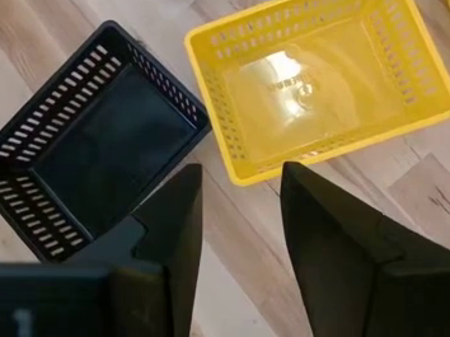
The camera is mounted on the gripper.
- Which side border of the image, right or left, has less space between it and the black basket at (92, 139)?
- left
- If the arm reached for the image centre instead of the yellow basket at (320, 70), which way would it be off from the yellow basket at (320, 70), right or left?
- left
